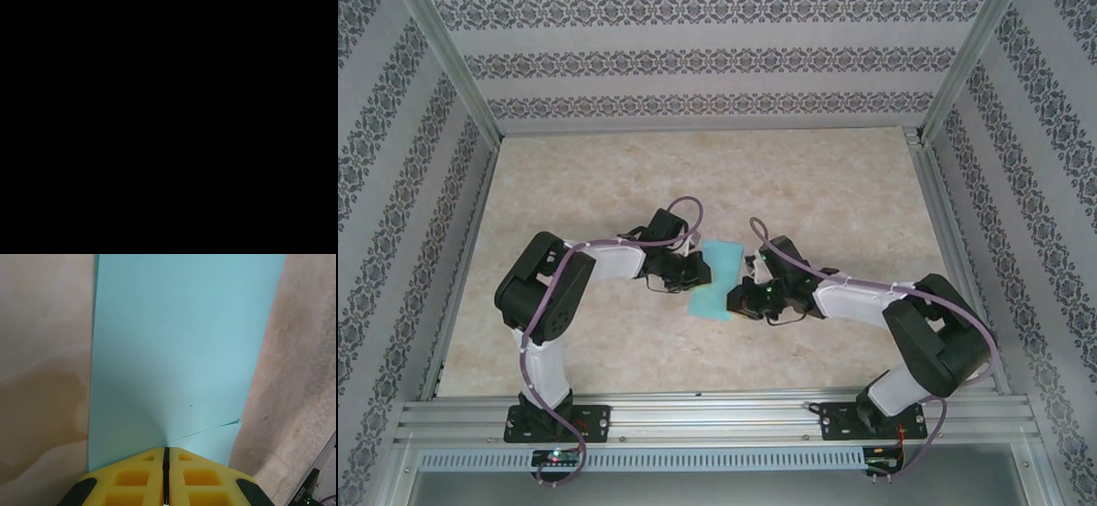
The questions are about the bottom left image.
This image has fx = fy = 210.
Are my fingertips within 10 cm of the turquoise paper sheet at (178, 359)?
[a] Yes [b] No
a
